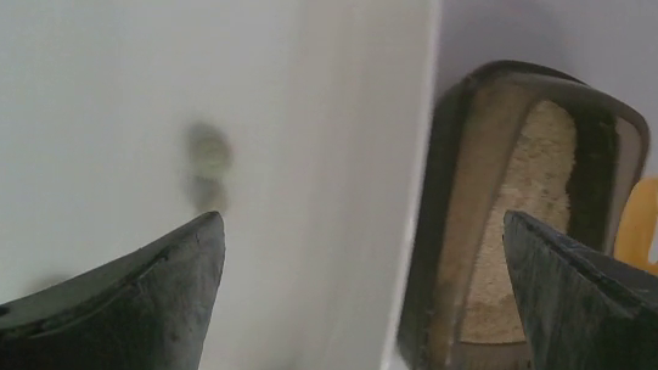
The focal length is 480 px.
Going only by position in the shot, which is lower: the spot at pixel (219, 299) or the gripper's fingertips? The spot at pixel (219, 299).
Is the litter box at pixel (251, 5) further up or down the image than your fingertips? Up.
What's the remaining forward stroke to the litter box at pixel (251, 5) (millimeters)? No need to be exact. 260 mm.
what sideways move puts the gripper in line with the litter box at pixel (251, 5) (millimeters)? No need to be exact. Left by 92 mm.
